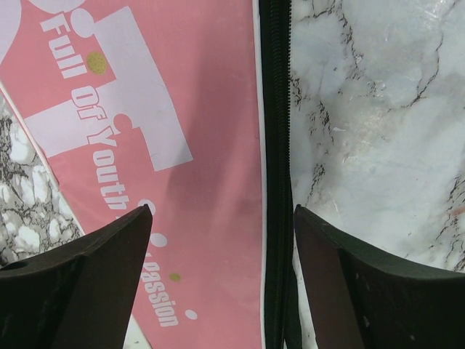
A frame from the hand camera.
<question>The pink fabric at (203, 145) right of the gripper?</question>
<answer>no</answer>
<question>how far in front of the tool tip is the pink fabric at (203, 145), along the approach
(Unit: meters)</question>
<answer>0.034 m</answer>
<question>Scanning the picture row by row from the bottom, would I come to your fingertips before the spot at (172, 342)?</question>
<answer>no</answer>
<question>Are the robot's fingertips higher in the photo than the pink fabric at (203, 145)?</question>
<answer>no</answer>
